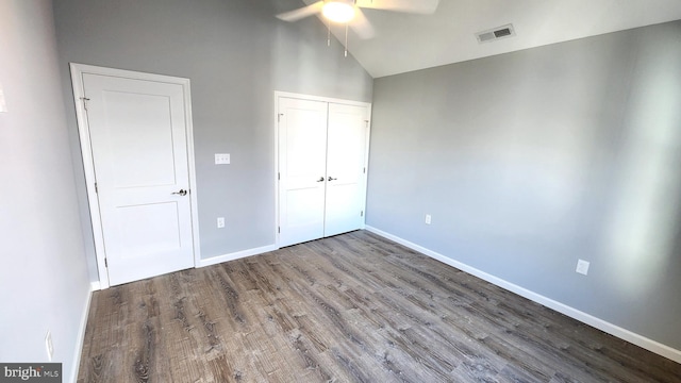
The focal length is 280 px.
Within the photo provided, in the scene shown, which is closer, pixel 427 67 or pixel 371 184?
pixel 427 67

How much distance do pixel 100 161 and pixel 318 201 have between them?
2.44m

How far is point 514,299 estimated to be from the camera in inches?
111

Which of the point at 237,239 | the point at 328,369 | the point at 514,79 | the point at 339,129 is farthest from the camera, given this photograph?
the point at 339,129

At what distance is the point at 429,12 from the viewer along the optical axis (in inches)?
111

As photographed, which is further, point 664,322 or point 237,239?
point 237,239

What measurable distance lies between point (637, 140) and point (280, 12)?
11.8ft

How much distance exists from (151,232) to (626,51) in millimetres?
4427

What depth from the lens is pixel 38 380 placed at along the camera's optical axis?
1209 mm

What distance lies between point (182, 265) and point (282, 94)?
228 centimetres

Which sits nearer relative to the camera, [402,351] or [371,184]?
[402,351]

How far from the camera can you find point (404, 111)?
386 centimetres

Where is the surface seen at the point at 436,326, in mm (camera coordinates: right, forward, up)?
(809, 2359, -1131)

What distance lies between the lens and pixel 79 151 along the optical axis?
2439mm

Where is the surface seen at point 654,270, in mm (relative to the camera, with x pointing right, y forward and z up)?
(2389, 2133, -602)

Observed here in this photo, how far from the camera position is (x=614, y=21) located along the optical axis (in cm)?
211

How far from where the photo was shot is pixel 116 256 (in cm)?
273

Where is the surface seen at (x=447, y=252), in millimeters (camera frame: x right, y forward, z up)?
(1347, 3537, -771)

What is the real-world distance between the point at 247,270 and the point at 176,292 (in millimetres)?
715

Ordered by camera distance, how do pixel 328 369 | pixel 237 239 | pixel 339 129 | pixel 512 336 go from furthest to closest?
1. pixel 339 129
2. pixel 237 239
3. pixel 512 336
4. pixel 328 369

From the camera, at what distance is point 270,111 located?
133 inches

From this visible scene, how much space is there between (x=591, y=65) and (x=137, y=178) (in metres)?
4.13

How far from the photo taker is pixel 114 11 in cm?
241
